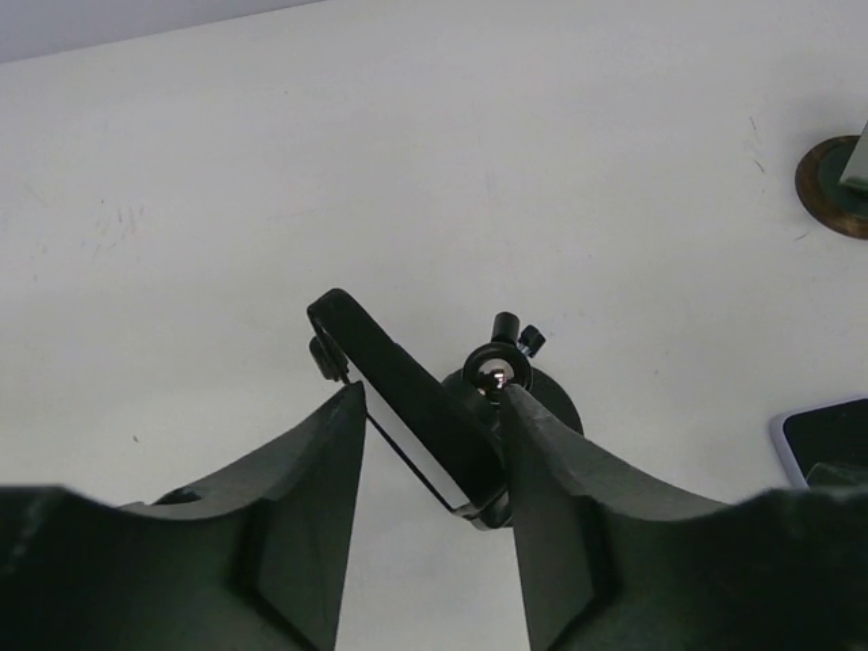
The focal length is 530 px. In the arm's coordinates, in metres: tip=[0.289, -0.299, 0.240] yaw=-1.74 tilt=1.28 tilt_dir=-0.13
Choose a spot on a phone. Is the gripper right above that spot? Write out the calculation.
Phone: at (821, 444)
Spot straight below the gripper: (431, 395)
Error right in the picture ≈ 0.224 m
Error up in the picture ≈ 0.024 m (measured parallel to the ground, though from here the point appears below the landing spot)
Picture right, in the arm's axes = (cos(yaw), sin(yaw)) = (cos(-1.74), sin(-1.74)) = (-0.168, -0.986)
Picture up, in the arm's axes = (-sin(yaw), cos(yaw)) = (0.986, -0.168)
Move = error right × picture right + error up × picture up = 0.224 × (-0.168, -0.986) + 0.024 × (0.986, -0.168) = (-0.014, -0.225) m
New position = tip + move = (0.289, -0.299) + (-0.014, -0.225) = (0.275, -0.524) m
Length of the move = √((-0.014)² + (-0.225)²) = 0.225 m
Lined up (within 0.02 m)? 0.225 ≥ 0.02, so no
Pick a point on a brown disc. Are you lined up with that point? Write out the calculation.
Brown disc: at (821, 195)
Spot straight below the gripper: (431, 395)
Error right in the picture ≈ 0.272 m
Error up in the picture ≈ 0.212 m
Picture right, in the arm's axes = (cos(yaw), sin(yaw)) = (cos(-1.74), sin(-1.74)) = (-0.168, -0.986)
Picture up, in the arm's axes = (-sin(yaw), cos(yaw)) = (0.986, -0.168)
Move = error right × picture right + error up × picture up = 0.272 × (-0.168, -0.986) + 0.212 × (0.986, -0.168) = (0.163, -0.304) m
New position = tip + move = (0.289, -0.299) + (0.163, -0.304) = (0.452, -0.603) m
Length of the move = √(0.163² + (-0.304)²) = 0.345 m
Lined up (within 0.02 m)? 0.345 ≥ 0.02, so no
